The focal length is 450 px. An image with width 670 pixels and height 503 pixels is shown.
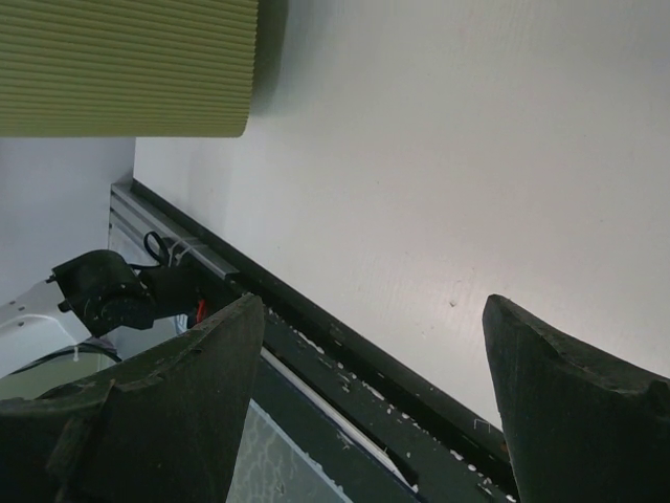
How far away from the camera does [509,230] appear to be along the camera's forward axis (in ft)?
0.97

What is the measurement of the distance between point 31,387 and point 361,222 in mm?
620

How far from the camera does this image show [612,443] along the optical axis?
6.5cm

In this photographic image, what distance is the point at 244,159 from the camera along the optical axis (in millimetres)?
517

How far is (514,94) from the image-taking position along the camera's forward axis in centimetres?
28.6

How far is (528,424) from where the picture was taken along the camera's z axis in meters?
0.10

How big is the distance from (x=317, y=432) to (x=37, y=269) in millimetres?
584

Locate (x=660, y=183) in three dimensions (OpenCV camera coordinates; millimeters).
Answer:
(179, -37, 230)

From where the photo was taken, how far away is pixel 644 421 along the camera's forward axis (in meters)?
0.06

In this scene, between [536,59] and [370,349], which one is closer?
[536,59]

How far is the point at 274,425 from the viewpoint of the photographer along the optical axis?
0.51 m

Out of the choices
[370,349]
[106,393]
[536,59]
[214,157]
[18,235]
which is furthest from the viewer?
[18,235]

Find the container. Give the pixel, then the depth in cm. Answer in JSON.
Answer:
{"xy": [88, 68], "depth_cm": 33.6}

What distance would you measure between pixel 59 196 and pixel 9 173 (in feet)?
0.23

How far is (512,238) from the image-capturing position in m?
0.30

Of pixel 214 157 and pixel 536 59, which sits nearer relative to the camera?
pixel 536 59

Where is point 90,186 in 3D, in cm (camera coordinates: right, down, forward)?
(-39.8, -10.7, 77.9)

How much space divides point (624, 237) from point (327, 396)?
0.31 m
